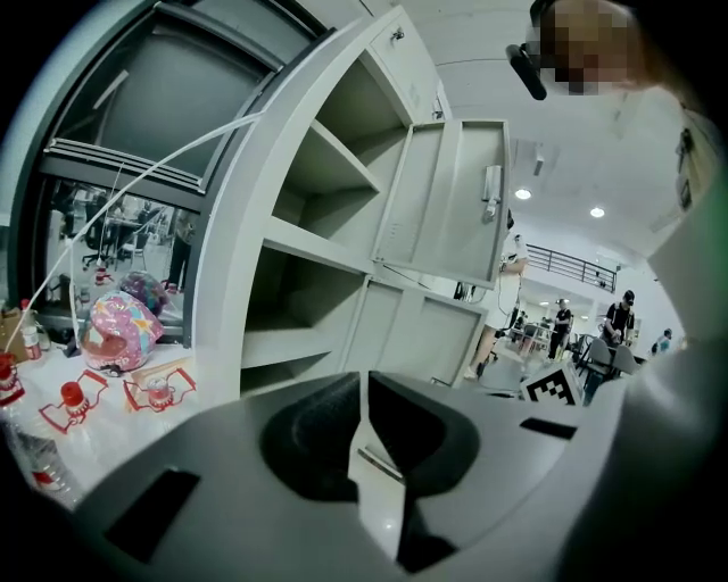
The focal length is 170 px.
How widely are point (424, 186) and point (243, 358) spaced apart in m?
0.507

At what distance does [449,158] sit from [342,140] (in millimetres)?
438

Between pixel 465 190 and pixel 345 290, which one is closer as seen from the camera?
pixel 465 190

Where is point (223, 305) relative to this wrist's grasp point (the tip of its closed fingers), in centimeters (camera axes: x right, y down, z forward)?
(-18.0, -3.5, 6.4)

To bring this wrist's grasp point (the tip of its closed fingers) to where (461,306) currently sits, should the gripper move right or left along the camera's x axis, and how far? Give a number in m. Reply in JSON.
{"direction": "right", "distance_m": 0.159}

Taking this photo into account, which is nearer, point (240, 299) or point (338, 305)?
point (240, 299)

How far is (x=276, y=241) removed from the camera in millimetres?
204

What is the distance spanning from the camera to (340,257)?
30.2 centimetres

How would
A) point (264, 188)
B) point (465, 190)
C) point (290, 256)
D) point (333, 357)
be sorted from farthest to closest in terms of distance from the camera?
point (290, 256) → point (333, 357) → point (465, 190) → point (264, 188)

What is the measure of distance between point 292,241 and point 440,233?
0.269 m

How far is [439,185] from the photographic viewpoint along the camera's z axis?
0.320 meters

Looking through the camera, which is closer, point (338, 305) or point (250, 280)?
point (250, 280)

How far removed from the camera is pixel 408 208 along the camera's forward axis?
14.16 inches

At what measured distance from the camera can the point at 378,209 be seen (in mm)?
410

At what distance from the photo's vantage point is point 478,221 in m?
0.279

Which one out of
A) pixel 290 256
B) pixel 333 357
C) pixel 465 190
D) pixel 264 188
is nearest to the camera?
pixel 264 188

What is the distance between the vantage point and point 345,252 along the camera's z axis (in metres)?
0.309

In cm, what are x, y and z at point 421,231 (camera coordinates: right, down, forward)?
(11.8, -12.2, 33.5)

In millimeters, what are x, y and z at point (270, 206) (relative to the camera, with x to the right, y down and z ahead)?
(-116, -104, 184)

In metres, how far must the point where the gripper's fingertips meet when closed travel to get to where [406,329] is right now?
0.231

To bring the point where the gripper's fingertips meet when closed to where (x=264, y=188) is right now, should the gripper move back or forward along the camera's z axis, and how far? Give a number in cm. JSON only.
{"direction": "forward", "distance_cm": 6.1}

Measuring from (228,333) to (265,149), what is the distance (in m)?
0.253

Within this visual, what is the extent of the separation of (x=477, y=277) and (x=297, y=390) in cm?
31.4

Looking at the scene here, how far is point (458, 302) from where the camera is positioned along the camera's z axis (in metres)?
0.274

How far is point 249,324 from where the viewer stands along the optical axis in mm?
392

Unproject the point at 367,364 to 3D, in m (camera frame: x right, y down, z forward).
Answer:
(0.008, 0.171, 0.375)

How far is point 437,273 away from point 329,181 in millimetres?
401
